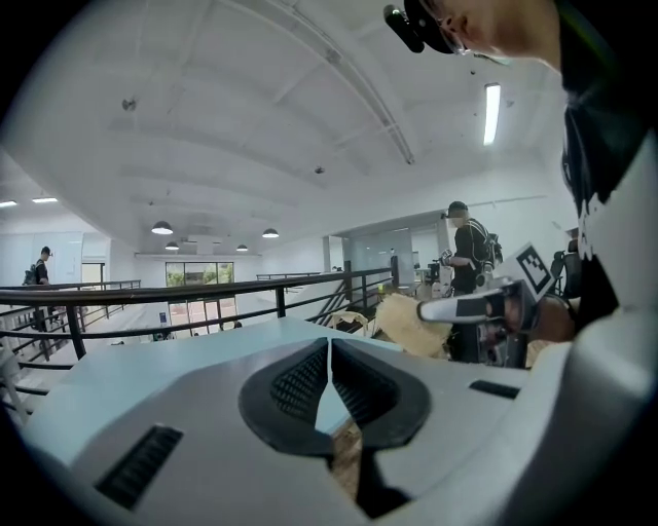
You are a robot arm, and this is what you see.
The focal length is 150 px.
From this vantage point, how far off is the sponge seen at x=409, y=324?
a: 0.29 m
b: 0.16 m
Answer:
b: 0.16 m
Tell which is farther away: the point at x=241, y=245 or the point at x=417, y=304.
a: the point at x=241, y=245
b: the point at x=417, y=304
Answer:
a: the point at x=241, y=245
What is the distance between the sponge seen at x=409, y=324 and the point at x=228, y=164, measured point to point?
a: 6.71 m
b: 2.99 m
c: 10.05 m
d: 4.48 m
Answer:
d: 4.48 m
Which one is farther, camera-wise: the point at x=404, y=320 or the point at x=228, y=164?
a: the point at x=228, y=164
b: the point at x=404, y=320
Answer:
a: the point at x=228, y=164
